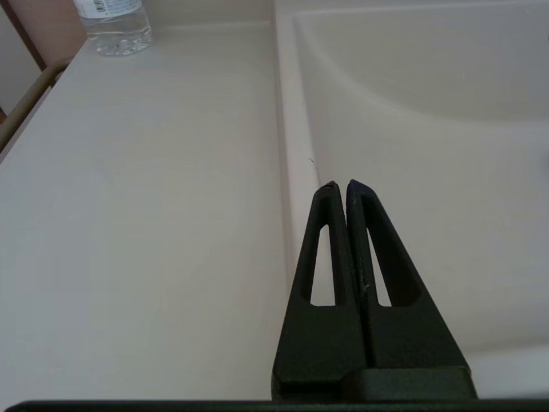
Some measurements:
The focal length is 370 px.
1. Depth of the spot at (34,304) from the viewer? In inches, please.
9.0 in
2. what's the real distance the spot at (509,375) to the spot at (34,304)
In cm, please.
24.8 cm
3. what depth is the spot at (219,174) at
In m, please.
0.286 m
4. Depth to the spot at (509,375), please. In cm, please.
12.7 cm
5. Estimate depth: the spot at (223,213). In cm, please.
26.0 cm
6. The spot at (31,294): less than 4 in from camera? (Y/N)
N
